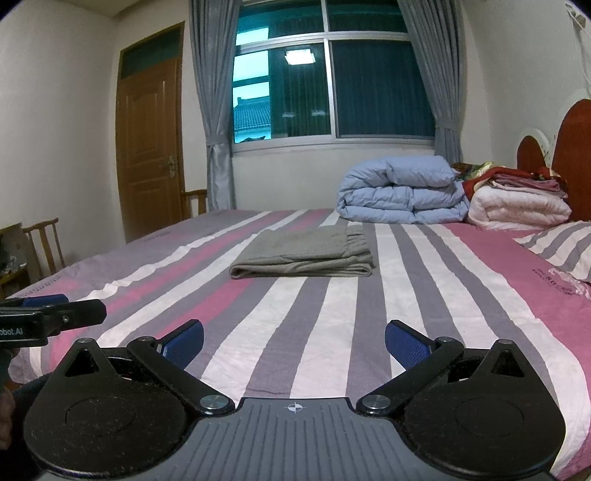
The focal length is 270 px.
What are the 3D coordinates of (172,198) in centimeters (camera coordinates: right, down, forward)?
(-103.4, -48.6, 214.5)

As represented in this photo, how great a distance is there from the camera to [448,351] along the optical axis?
0.075 meters

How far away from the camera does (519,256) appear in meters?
0.551

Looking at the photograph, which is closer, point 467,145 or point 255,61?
point 467,145

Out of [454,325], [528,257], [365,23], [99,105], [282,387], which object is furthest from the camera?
[99,105]

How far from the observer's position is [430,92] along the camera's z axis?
4.959 ft

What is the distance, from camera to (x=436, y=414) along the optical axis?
0.154 feet

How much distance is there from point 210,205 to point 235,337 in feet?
5.987

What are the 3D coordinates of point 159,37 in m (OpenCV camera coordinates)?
(-1.266, -2.035, 1.744)

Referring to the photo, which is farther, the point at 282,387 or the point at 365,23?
the point at 365,23

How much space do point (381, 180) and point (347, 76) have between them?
1.253m

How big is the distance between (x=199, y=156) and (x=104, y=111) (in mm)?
1230

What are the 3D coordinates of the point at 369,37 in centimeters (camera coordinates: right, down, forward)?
(57.0, -166.8, 156.7)

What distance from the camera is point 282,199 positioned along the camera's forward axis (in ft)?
6.634

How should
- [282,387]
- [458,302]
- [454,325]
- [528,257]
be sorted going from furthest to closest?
[528,257] → [458,302] → [454,325] → [282,387]

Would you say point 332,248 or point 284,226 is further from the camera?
point 284,226

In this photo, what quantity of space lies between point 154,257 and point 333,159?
58.61 inches

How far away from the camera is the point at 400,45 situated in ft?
5.087

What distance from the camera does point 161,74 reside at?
1844mm

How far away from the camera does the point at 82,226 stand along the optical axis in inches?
74.51

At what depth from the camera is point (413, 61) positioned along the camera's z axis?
61.84 inches

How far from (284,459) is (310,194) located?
1996 millimetres

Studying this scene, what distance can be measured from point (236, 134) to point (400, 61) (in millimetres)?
1411
